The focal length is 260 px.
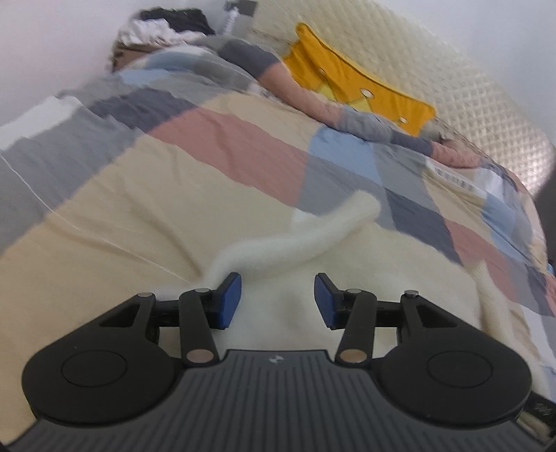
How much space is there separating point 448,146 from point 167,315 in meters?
1.157

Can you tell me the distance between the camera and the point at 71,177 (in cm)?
22.7

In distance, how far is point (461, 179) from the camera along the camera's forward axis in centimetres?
63.7

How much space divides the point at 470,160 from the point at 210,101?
84.7cm

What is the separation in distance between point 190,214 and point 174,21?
3.653 feet

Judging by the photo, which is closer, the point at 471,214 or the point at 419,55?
the point at 471,214

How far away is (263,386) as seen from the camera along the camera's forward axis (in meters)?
0.048

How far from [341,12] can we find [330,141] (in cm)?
74.8

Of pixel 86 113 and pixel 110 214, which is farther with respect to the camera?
pixel 86 113

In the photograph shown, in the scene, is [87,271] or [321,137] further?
[321,137]

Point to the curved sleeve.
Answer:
(298, 236)

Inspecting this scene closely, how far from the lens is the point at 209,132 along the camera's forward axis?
0.408 m

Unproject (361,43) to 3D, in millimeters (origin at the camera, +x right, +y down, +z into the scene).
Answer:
(348, -737, 879)

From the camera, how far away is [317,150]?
0.518 m

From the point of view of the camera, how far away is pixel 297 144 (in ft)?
1.652

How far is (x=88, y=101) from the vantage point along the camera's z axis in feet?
1.132

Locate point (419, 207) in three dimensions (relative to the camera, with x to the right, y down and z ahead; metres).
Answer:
(0.294, -0.023, 0.493)

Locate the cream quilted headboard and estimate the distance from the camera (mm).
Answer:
(468,87), 832 mm

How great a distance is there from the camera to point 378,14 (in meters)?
0.796
